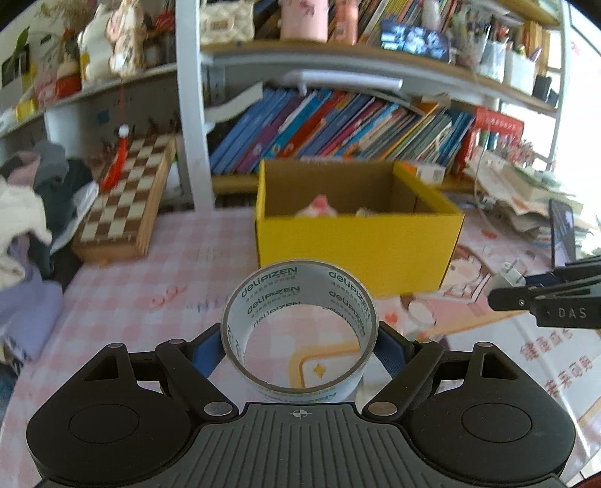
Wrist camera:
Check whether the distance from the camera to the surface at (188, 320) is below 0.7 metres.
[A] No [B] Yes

B

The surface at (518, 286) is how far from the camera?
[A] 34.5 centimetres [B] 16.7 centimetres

B

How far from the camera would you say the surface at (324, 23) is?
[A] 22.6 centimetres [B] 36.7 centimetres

B

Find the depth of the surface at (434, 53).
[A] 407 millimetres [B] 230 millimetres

A

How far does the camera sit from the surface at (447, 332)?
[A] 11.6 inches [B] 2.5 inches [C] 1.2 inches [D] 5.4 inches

A

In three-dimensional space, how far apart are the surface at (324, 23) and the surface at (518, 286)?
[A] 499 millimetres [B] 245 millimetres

A

